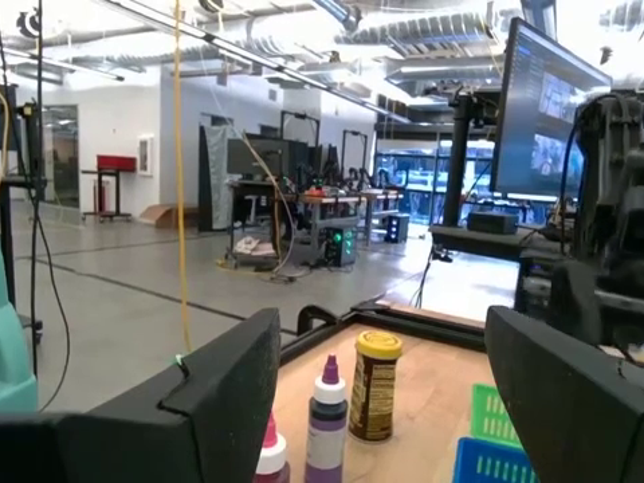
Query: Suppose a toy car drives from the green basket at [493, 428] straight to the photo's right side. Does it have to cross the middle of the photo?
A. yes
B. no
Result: B
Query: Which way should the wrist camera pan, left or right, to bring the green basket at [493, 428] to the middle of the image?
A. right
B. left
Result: A
